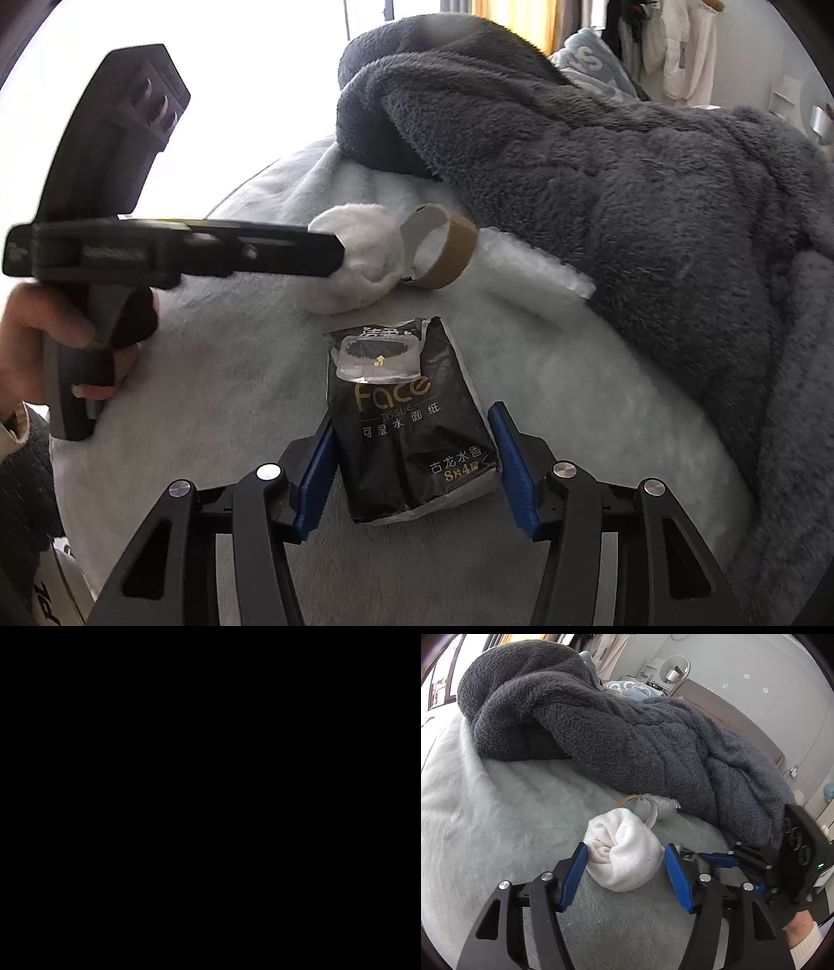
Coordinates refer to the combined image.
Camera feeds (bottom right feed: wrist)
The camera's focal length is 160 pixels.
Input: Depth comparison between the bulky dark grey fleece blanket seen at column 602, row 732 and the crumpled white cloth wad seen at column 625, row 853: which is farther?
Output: My answer is the bulky dark grey fleece blanket.
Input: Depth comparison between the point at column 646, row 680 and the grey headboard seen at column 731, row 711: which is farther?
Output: My answer is the point at column 646, row 680.
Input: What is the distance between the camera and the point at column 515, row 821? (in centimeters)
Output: Close to 11.3 centimeters.
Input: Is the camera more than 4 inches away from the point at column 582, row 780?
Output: yes
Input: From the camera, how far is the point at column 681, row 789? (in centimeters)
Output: The camera is 23.8 centimeters from the point at column 681, row 789.
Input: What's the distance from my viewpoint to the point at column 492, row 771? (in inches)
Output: Roughly 5.2 inches from the viewpoint.
